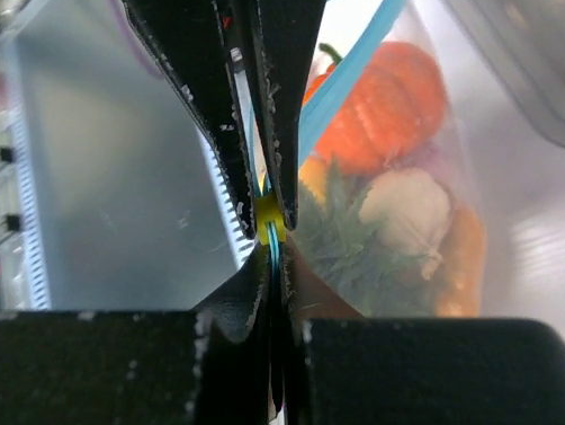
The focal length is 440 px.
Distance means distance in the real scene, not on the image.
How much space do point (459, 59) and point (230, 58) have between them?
32.7cm

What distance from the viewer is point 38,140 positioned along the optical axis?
0.720 meters

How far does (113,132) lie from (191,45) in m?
0.566

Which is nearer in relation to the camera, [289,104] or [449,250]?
[289,104]

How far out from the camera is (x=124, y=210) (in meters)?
0.584

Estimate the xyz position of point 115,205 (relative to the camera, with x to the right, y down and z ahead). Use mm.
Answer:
(-228, -9, 595)

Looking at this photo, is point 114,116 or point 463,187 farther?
point 114,116

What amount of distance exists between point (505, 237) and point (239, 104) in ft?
0.964

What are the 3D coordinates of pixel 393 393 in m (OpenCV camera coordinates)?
(0.008, 0.013, 0.031)

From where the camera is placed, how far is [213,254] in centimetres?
49.4

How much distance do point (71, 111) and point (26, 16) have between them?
0.269 metres

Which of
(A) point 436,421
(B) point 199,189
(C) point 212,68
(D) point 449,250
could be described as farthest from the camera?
(B) point 199,189

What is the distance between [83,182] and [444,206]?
0.519 meters

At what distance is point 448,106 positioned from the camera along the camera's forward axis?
1.198 feet

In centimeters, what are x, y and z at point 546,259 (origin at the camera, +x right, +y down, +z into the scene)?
(19.4, 3.5, 32.5)

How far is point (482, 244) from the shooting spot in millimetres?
345

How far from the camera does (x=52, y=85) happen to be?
0.716m

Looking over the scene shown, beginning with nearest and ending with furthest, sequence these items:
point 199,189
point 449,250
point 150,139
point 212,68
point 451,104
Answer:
point 212,68
point 449,250
point 451,104
point 199,189
point 150,139

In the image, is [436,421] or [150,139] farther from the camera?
[150,139]

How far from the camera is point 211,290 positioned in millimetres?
491

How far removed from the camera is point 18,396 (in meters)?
0.031

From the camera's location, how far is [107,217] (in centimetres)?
60.2

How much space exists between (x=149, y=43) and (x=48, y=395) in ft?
0.279
